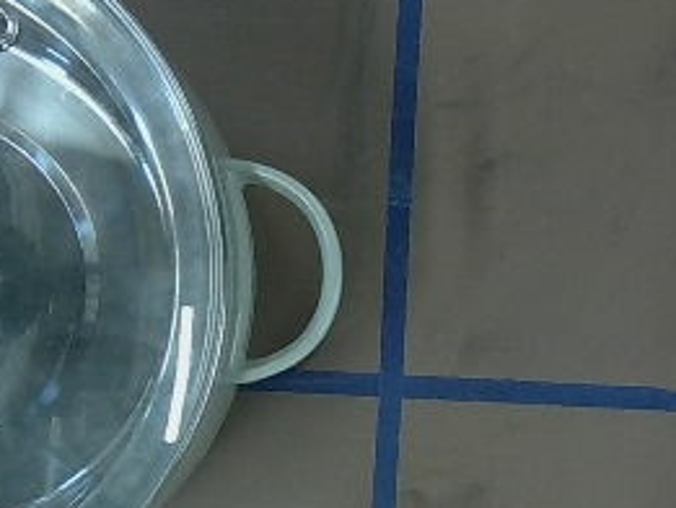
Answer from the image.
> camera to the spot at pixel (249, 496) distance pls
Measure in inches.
19.8 inches
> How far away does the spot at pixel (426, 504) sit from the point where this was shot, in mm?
506 millimetres
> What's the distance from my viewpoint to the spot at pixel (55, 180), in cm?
42.6 centimetres
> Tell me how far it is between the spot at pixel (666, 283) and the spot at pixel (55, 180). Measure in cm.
25.8 centimetres
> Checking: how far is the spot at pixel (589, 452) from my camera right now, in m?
0.508 metres
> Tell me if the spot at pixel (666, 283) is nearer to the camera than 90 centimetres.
Yes
